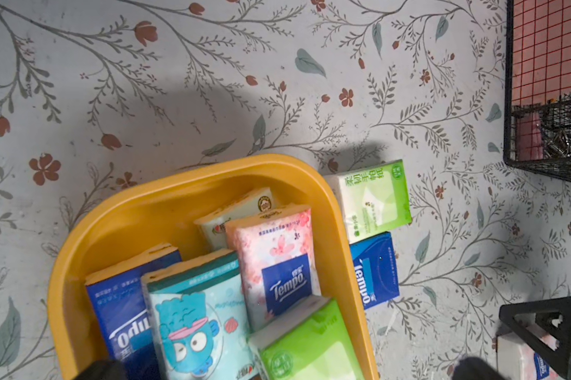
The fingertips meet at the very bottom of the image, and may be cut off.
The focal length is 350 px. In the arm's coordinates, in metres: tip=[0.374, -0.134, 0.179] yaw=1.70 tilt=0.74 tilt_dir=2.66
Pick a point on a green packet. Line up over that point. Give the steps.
Green packet: at (302, 348)
Going straight down, the gripper lands at: (194, 301)
Gap right in the picture: about 0.050 m
Gap up in the picture: about -0.023 m
Picture right, in the arm's axes = (cos(yaw), sin(yaw)) = (cos(1.70), sin(1.70)) = (-0.129, 0.992)
Picture up, in the arm's axes = (-sin(yaw), cos(yaw)) = (-0.992, -0.129)
Move = gap right * picture right + gap up * picture up = 0.050 * (-0.129, 0.992) + (-0.023) * (-0.992, -0.129) = (0.016, 0.053) m
Goal = tip + move = (0.374, -0.134) + (0.016, 0.053) = (0.390, -0.081) m
Distance to move = sqrt(0.016^2 + 0.053^2) = 0.055 m
Lined up to begin with (within 0.02 m)? 0.055 >= 0.02, so no
